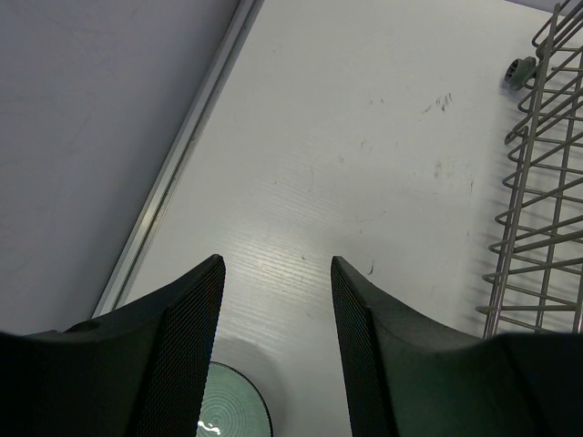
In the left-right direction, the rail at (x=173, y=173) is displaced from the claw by 12.9 centimetres left.
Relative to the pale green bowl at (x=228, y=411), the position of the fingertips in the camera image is higher.
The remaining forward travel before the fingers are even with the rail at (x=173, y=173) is 21.5 centimetres.
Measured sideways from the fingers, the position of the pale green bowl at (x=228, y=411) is 4.8 centimetres left.
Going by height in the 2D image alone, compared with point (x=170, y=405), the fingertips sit higher.
